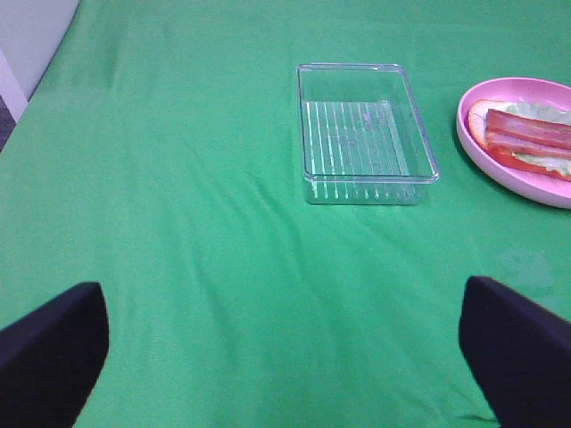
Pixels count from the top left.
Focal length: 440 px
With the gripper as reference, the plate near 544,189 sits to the right.
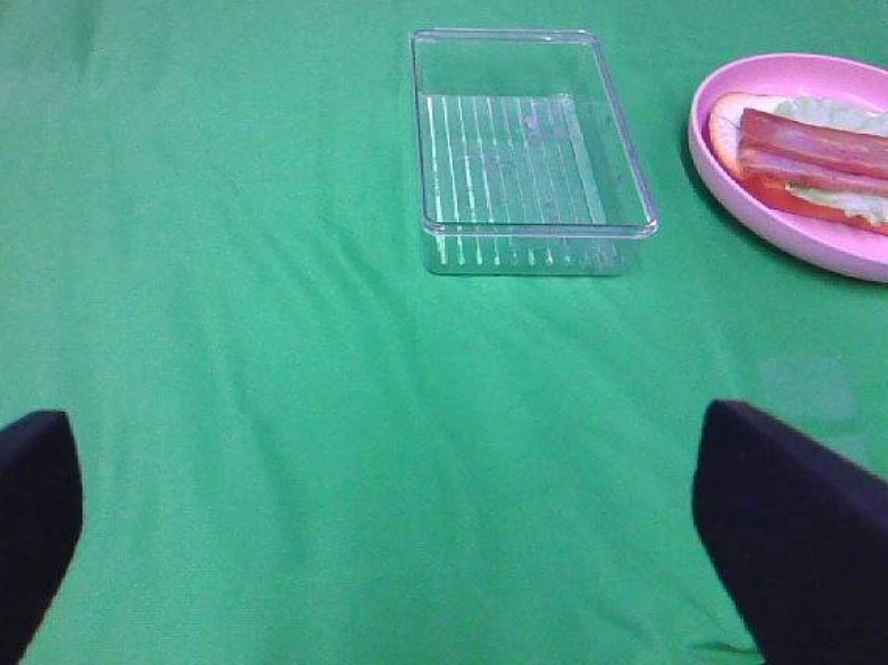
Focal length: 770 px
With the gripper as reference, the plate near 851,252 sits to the right.
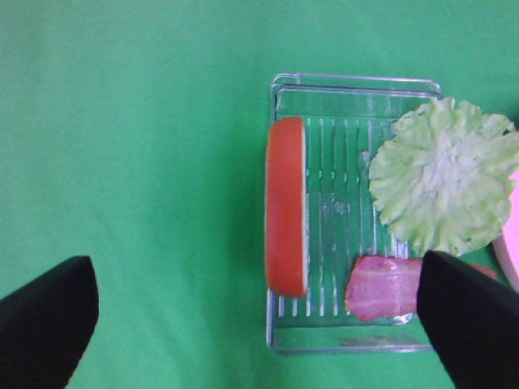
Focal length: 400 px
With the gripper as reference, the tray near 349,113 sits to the right.
